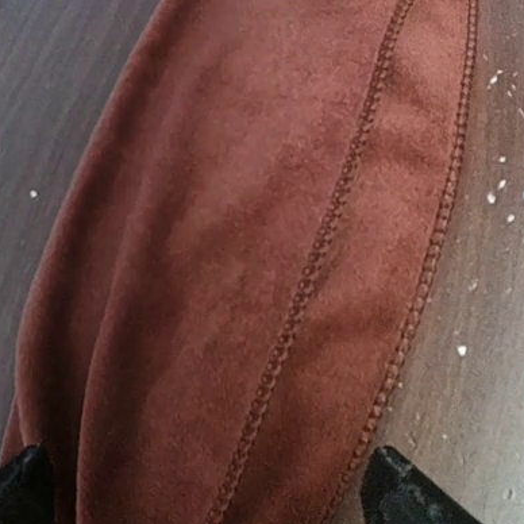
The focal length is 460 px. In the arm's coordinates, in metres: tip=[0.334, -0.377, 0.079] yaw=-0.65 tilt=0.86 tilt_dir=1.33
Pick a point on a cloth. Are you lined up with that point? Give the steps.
Cloth: at (228, 295)
Where the gripper would land, going straight down: (282, 447)
Gap right in the picture ≈ -0.017 m
Gap up in the picture ≈ 0.056 m
Picture right, in the arm's axes = (cos(yaw), sin(yaw)) = (cos(-0.65), sin(-0.65)) = (0.796, -0.605)
Picture up, in the arm's axes = (-sin(yaw), cos(yaw)) = (0.605, 0.796)
Move = gap right × picture right + gap up × picture up = -0.017 × (0.796, -0.605) + 0.056 × (0.605, 0.796) = (0.020, 0.055) m
New position = tip + move = (0.334, -0.377) + (0.020, 0.055) = (0.354, -0.322) m
Distance to move = √(0.020² + 0.055²) = 0.059 m
Lined up (within 0.02 m)? 0.059 ≥ 0.02, so no
